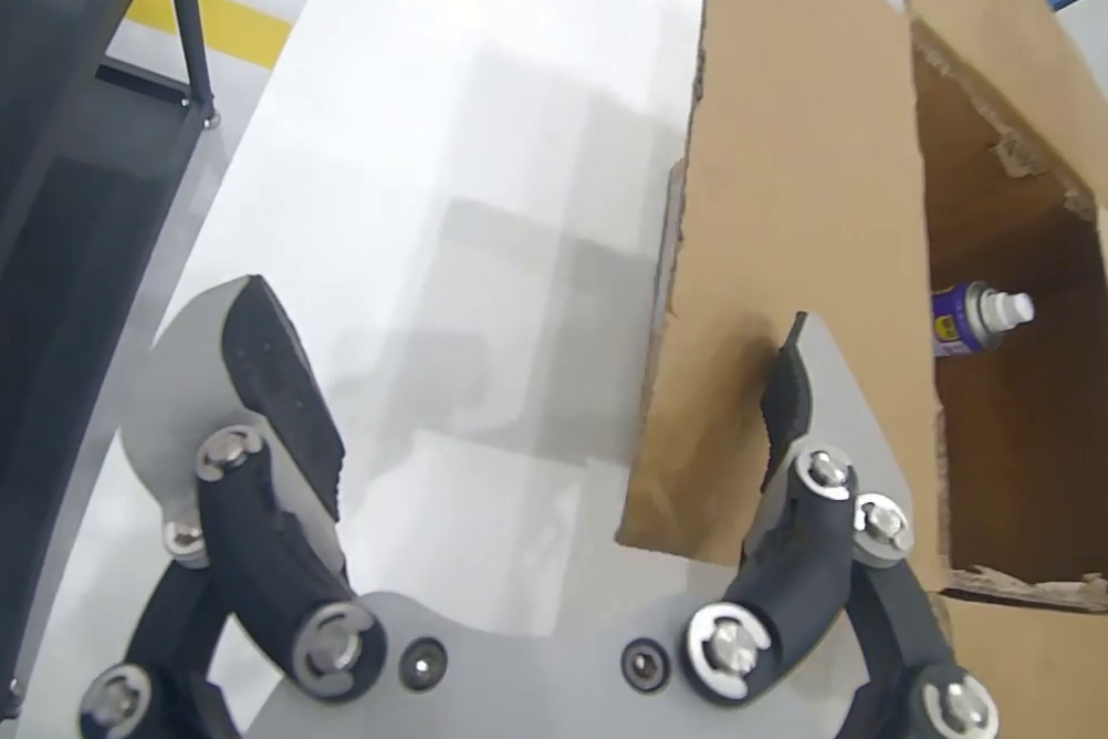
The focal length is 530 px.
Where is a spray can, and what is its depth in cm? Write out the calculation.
Location: (980, 315)
Edges: (976, 283), (986, 348)
Size in pixels = sqrt((986 - 976)^2 + (348 - 283)^2) = 66 px
True size ≈ 4.0 cm
Depth = focal length * true size / size in pixels = 530 * 4.0 / 66 = 32.1 cm
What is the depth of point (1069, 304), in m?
0.32
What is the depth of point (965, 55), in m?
0.24
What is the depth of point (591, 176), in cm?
32.9
